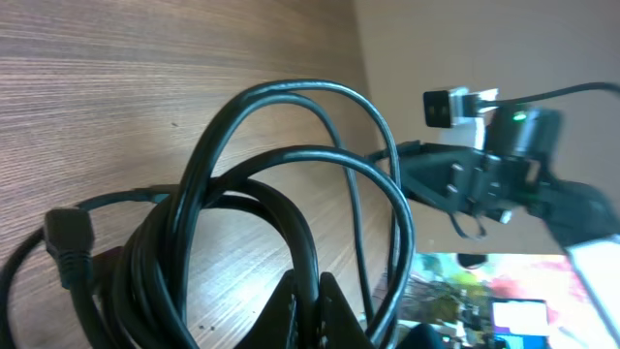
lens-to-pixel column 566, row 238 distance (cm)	31.9
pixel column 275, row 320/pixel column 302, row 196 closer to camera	pixel column 275, row 320
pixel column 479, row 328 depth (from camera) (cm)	203.3
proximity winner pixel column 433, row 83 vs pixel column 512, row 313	pixel column 433, row 83
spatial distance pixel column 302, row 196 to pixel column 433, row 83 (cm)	49.9
